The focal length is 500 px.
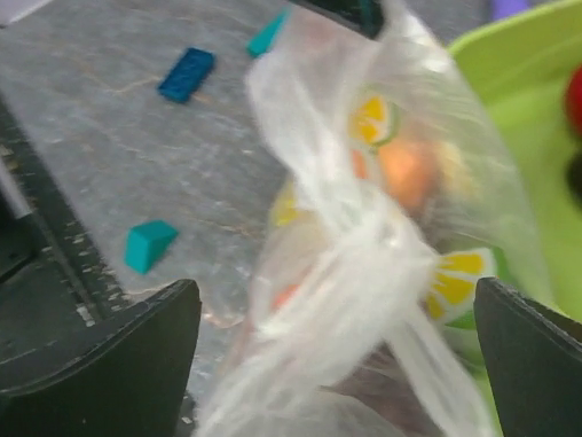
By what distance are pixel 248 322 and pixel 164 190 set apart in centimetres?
25.4

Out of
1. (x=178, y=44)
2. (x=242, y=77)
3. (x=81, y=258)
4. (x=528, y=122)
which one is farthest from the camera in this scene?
(x=178, y=44)

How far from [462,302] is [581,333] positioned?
19.2cm

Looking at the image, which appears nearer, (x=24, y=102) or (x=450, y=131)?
(x=450, y=131)

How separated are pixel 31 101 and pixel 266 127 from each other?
0.421m

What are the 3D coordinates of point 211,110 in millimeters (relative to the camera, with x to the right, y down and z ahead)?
(-78, -108, 511)

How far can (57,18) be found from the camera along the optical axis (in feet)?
2.074

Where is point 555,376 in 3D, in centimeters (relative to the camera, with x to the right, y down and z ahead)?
(5.0, 3.0, 8.8)

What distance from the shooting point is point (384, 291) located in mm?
220

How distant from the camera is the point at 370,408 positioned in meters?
0.264

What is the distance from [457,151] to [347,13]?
97mm

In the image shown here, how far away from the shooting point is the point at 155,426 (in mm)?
115

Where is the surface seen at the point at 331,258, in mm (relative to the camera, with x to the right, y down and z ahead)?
(19, 18, 223)

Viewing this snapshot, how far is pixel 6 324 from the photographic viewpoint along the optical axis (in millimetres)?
439

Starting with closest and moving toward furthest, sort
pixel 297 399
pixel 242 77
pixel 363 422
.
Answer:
pixel 297 399, pixel 363 422, pixel 242 77

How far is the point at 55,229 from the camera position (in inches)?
19.00

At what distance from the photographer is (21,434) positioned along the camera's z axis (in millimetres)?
69

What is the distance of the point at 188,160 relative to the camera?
48.7cm

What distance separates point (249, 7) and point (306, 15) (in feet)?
1.064

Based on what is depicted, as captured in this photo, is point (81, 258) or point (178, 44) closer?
point (81, 258)

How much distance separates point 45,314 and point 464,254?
35.3 centimetres

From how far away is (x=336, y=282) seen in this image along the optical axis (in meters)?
0.222

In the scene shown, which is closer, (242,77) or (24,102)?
(242,77)
